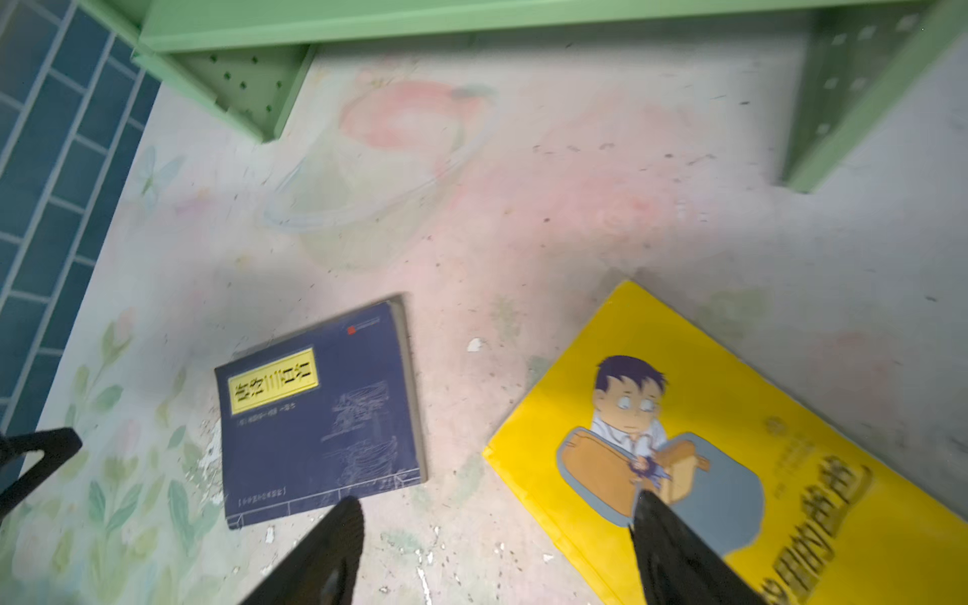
Query: If the bright yellow cartoon-man book at (x=650, y=412) and the yellow title label at (x=287, y=376) swapped places, would the bright yellow cartoon-man book at (x=650, y=412) end up farther right in the picture? Return JSON.
Result: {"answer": "no"}
Query: Coming at the bright yellow cartoon-man book at (x=650, y=412) from the side opposite the yellow title label at (x=287, y=376): is that the left or right in the camera image? Return JSON.
Result: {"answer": "right"}
Query: If a second camera were placed far out along the first camera's view direction, facing back at it, which object would it see as closer, the bright yellow cartoon-man book at (x=650, y=412) or the yellow title label at (x=287, y=376)? Return JSON.
Result: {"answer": "the yellow title label"}
